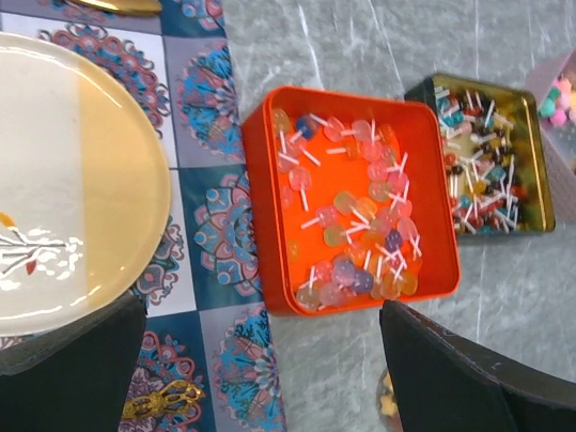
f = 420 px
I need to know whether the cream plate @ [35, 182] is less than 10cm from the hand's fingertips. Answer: no
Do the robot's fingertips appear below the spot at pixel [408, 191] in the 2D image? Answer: yes
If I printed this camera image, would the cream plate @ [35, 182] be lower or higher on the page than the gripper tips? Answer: higher
